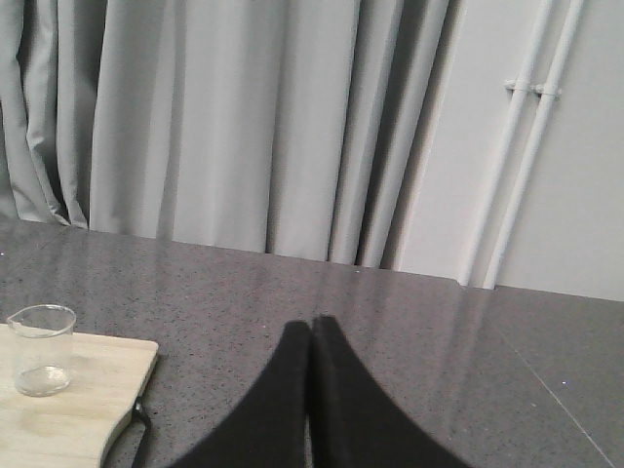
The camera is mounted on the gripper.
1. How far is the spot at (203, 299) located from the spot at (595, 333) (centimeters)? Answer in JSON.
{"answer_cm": 60.1}
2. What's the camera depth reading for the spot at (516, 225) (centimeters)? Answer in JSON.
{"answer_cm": 84.9}
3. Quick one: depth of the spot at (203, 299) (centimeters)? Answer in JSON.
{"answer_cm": 63.7}
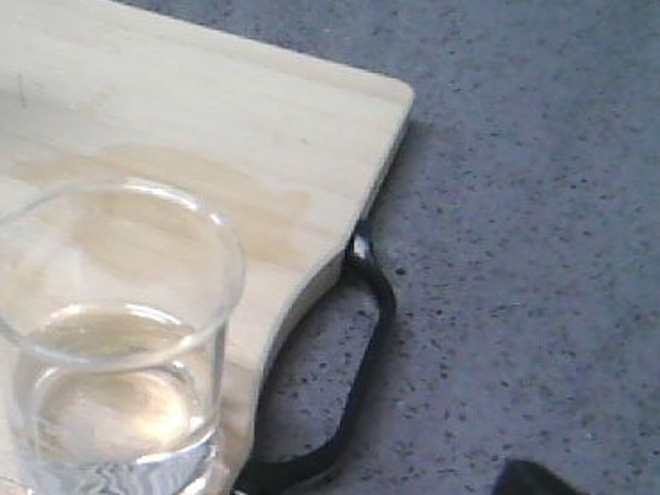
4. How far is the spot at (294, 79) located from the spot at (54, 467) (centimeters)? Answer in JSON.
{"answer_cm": 19.3}
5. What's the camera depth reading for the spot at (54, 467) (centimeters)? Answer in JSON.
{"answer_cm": 16.8}
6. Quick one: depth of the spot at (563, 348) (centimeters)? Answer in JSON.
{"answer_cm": 26.8}
